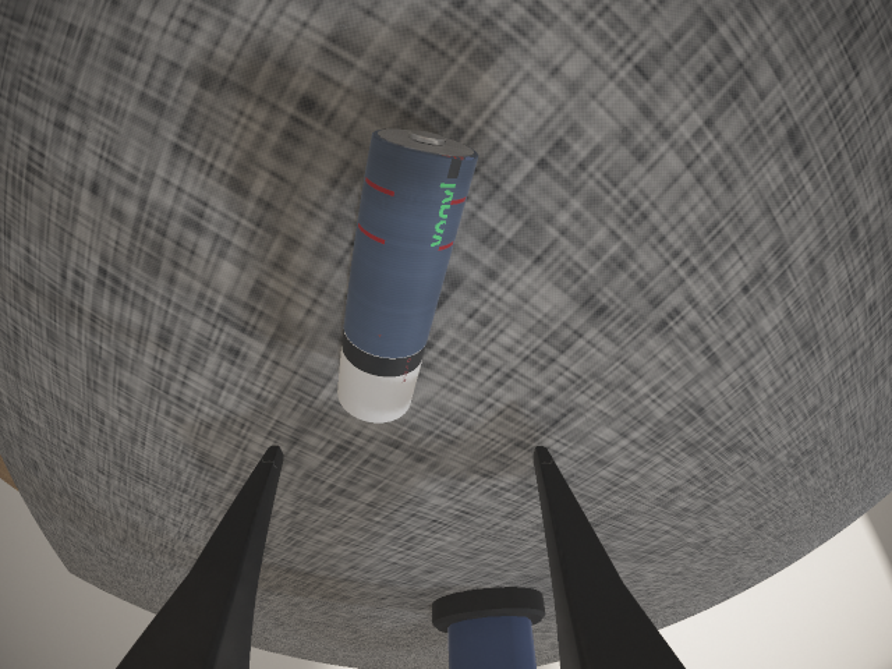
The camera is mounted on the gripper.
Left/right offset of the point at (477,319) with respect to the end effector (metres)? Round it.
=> It's 0.02 metres to the right.
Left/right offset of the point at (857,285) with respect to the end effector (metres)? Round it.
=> It's 0.18 metres to the right.
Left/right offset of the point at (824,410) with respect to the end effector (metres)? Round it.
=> It's 0.22 metres to the right.
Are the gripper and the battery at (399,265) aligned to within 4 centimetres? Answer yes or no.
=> no
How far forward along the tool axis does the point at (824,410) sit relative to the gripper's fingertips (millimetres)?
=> The point at (824,410) is 24 millimetres ahead.
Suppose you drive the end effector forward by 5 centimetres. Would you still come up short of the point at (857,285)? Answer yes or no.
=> no
